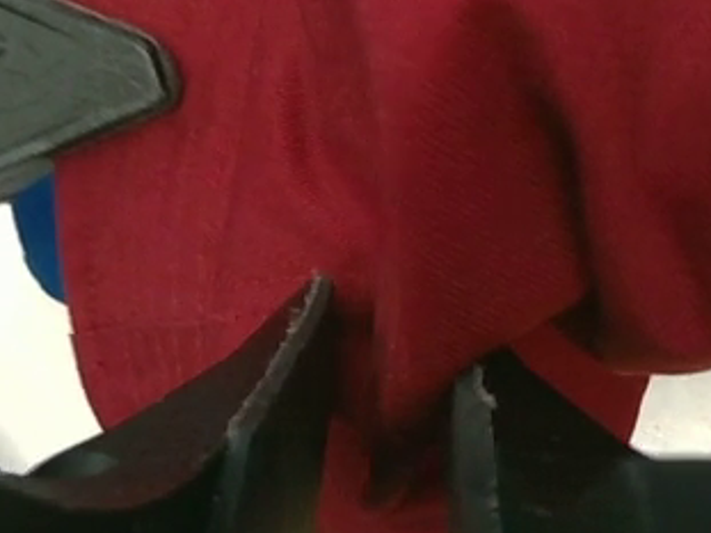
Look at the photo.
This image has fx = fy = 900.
Q: How far are point 485,81 and point 494,94 from each other (mm)? Roughly is fine.
A: 2 mm
Q: How far is point 467,83 from me, looking through this camera (mm)? Roughly is fine.
A: 112 mm
Q: camera to point 76,90 distance pls
Give it in mm. Roughly is fine.
A: 178 mm
Q: Checking: how far is point 168,223 from my camera right now (mm)? Roughly is fine.
A: 183 mm
